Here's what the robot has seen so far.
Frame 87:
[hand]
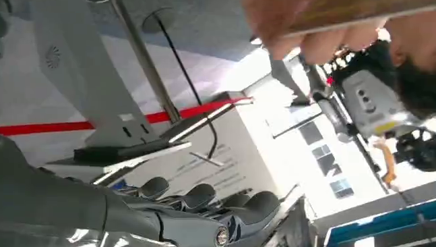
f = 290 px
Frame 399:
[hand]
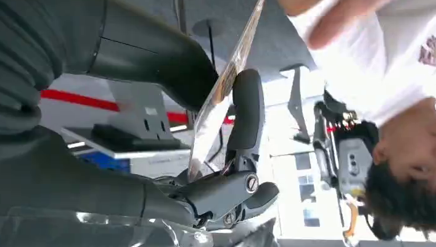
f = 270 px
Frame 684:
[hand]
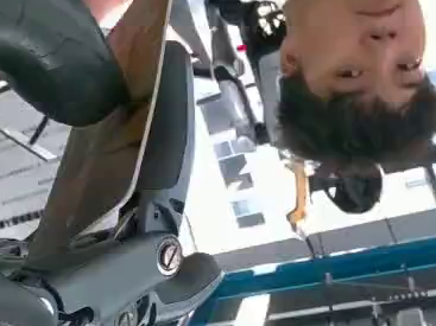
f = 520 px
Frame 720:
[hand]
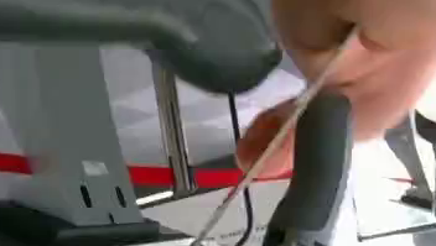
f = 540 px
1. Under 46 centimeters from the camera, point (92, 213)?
No.
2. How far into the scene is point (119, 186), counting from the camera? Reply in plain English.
I'd estimate 119 centimeters.
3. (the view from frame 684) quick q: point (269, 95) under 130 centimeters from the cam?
No.
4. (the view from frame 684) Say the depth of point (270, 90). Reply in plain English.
I'd estimate 189 centimeters.
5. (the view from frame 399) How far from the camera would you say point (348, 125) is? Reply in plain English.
It's about 172 centimeters away.
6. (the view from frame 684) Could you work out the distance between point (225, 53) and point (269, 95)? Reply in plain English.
Just about 29 centimeters.
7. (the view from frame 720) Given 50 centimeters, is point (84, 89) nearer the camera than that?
No.
